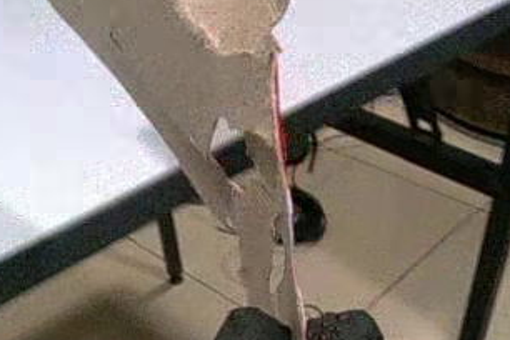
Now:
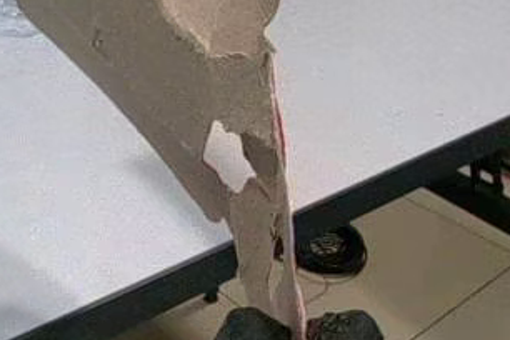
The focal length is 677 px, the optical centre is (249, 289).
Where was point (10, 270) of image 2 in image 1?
out of view
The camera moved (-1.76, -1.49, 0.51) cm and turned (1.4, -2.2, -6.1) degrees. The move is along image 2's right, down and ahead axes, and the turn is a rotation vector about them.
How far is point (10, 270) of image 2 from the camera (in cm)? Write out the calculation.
In image 1: out of view, so can't triangulate
Depth ≈ 21.0 cm
